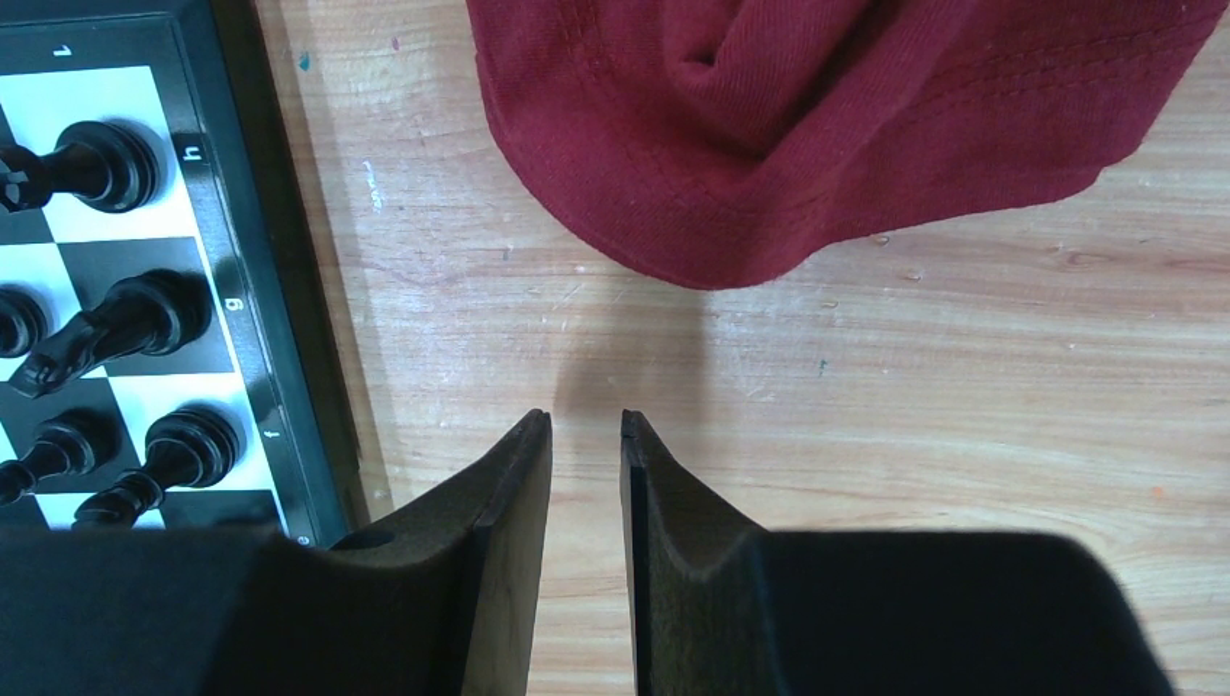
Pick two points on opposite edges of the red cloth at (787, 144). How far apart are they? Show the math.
True size ~ 12.1 cm
Endpoints: (499, 144), (1137, 144)
Size in the image = 1137 - 499 = 638 px
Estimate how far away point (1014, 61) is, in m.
0.116
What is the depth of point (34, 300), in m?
0.137
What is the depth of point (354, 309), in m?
0.152
